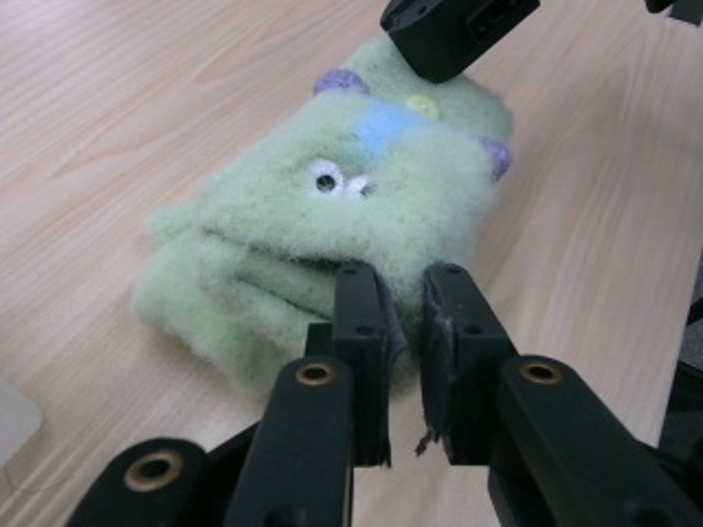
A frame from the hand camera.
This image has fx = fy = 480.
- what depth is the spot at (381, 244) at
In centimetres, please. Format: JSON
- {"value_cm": 9.0}
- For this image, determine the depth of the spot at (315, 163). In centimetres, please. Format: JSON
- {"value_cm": 9.8}
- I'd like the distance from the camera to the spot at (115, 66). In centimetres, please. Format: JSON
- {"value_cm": 25.7}
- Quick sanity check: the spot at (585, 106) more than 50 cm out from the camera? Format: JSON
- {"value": false}
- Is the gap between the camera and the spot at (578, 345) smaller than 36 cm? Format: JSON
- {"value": true}
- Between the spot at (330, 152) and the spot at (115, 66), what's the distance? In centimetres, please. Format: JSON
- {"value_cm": 21.7}
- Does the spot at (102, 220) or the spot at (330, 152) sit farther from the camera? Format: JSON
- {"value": "spot at (102, 220)"}
